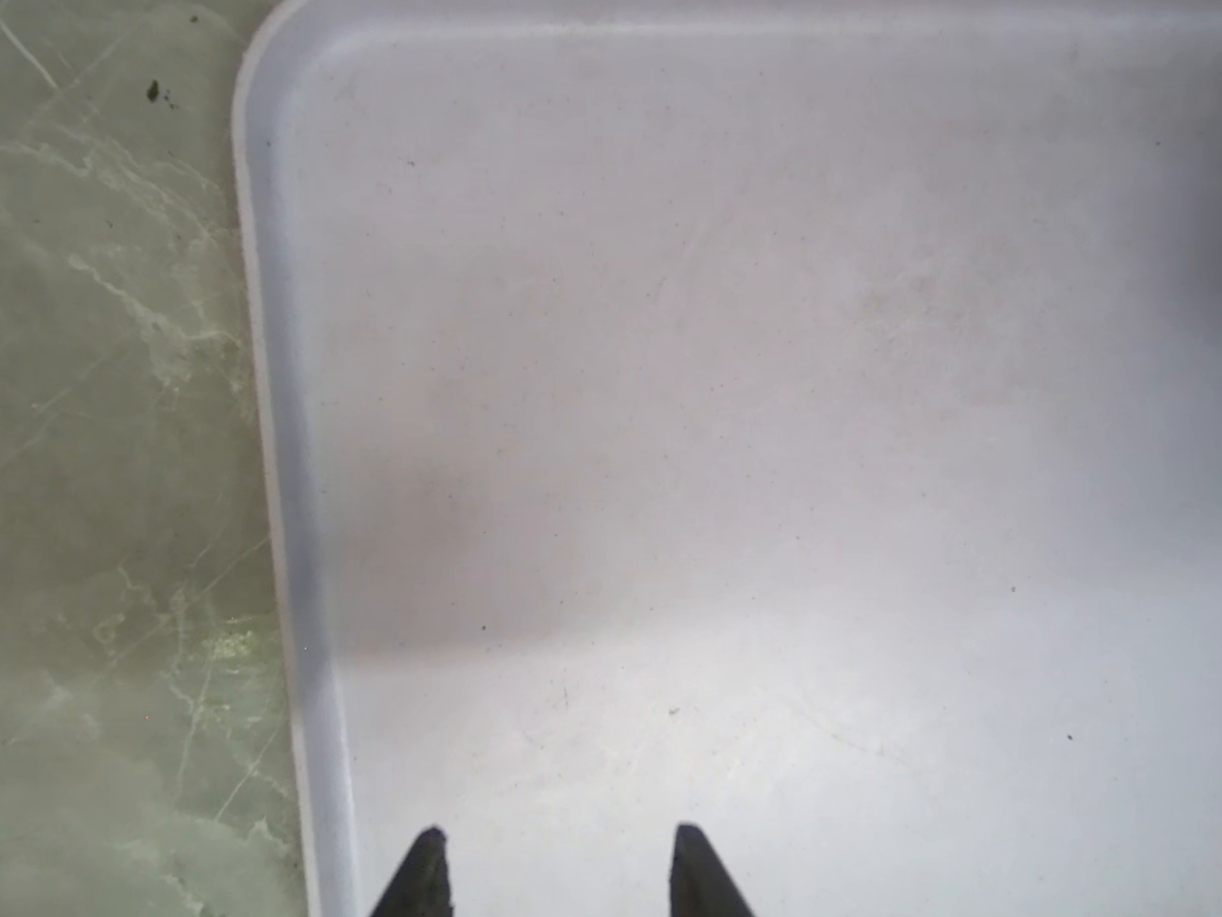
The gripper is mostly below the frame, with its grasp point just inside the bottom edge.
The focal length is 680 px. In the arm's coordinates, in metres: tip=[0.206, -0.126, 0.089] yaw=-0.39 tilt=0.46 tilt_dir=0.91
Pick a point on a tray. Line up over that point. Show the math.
Tray: pixel (889, 483)
Going straight down, the gripper lands at: (515, 691)
Offset right in the image ≈ 0.099 m
Offset up in the image ≈ 0.048 m
Image right, in the arm's axes = (cos(yaw), sin(yaw)) = (cos(-0.39), sin(-0.39)) = (0.925, -0.380)
Image up, in the arm's axes = (-sin(yaw), cos(yaw)) = (0.380, 0.925)
Move = offset right · image right + offset up · image up = 0.099 · (0.925, -0.380) + 0.048 · (0.380, 0.925) = (0.110, 0.007) m
Target = tip + move = (0.206, -0.126) + (0.110, 0.007) = (0.316, -0.119) m
Distance to move = √(0.110² + 0.007²) = 0.110 m
Lined up already (within 0.02 m)? 0.110 ≥ 0.02, so no
